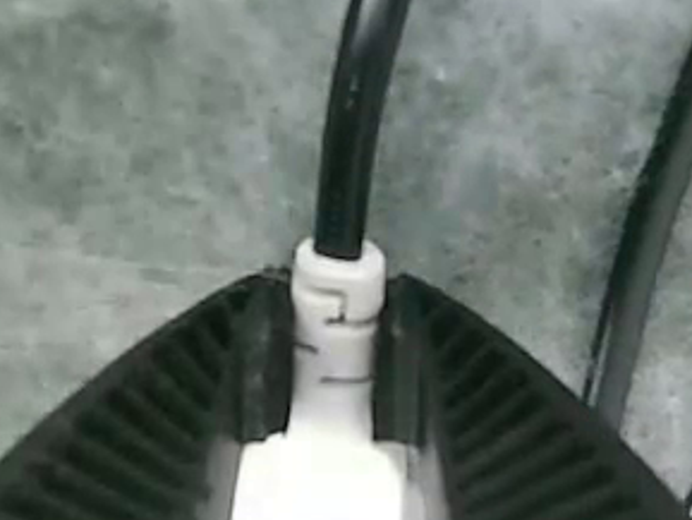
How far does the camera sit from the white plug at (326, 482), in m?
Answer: About 0.136 meters.
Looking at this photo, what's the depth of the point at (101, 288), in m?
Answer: About 0.140 meters.
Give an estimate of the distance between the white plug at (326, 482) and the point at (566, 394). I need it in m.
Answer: About 0.039 meters.
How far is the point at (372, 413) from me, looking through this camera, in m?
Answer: About 0.129 meters.
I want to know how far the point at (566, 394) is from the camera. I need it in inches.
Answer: About 4.3 inches.
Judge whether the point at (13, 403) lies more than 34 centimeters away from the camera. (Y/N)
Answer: N.
